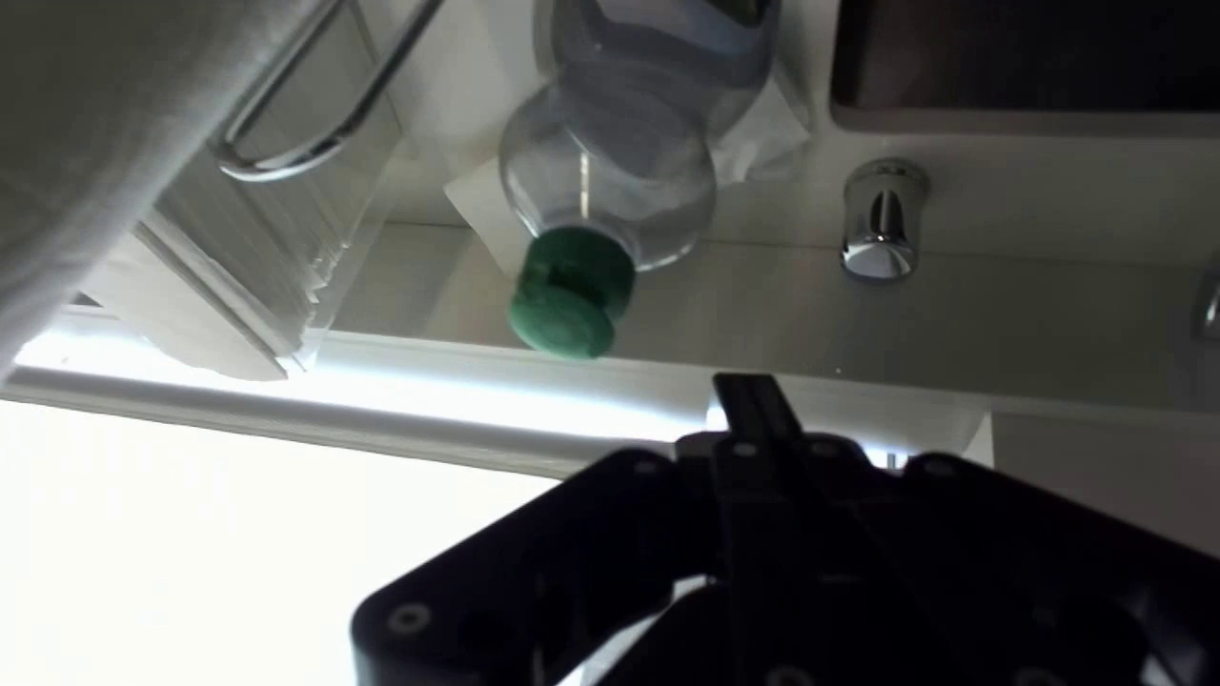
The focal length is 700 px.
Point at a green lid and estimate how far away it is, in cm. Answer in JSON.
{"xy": [578, 274], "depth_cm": 17.6}
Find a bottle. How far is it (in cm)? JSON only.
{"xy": [607, 172], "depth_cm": 18.8}
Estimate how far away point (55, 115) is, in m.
0.094
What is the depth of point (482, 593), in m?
0.089
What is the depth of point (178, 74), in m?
0.114
